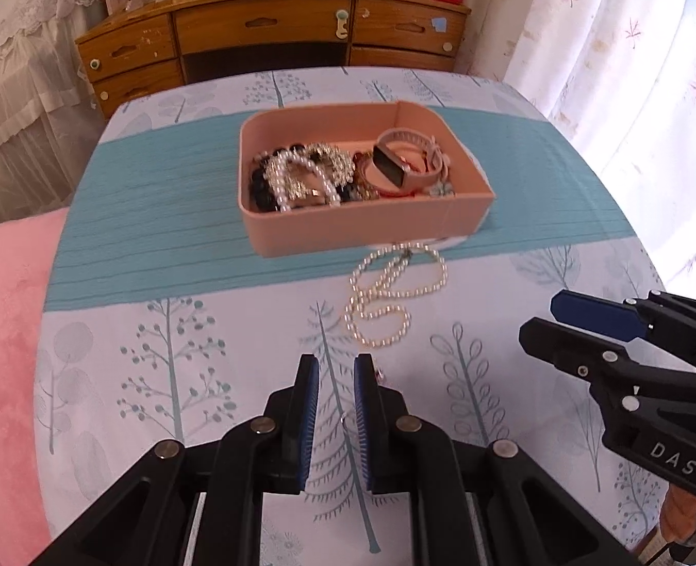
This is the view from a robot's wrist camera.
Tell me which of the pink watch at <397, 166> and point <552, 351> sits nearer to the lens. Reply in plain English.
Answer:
Comparing the pink watch at <397, 166> with point <552, 351>, the nearer to the camera is point <552, 351>.
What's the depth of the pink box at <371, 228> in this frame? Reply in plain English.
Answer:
Seen from the camera, the pink box at <371, 228> lies at a depth of 21.4 centimeters.
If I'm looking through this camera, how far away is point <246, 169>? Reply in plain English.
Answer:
The distance between the camera and point <246, 169> comes out to 21.9 centimeters.
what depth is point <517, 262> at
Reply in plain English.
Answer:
Measured from the camera, point <517, 262> is 24.2 centimeters away.
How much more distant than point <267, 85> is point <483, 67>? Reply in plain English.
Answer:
In this image, point <483, 67> is behind point <267, 85> by roughly 33.0 centimeters.
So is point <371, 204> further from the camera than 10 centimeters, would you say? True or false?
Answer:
true
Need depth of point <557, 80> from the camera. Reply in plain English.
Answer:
Measured from the camera, point <557, 80> is 46.9 centimeters away.
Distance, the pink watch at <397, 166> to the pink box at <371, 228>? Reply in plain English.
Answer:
Going straight from the pink watch at <397, 166> to the pink box at <371, 228> covers 6.7 centimeters.
